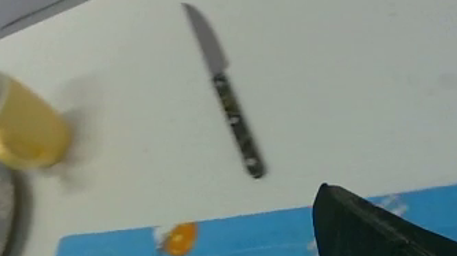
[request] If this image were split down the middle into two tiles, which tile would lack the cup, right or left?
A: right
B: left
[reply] A
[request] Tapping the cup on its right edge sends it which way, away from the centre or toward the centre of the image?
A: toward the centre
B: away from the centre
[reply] B
